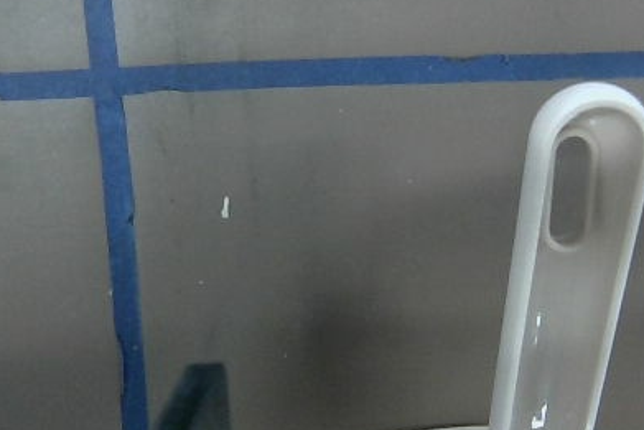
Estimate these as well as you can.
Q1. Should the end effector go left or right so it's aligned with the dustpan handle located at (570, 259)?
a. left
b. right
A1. b. right

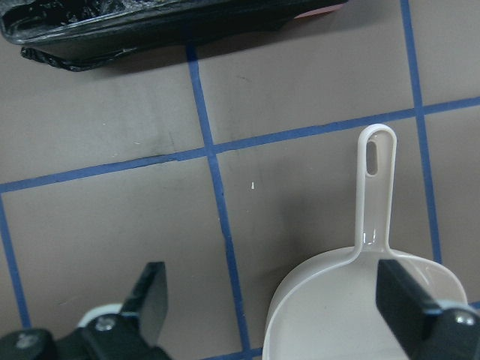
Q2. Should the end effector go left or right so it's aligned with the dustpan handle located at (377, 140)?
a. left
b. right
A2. b. right

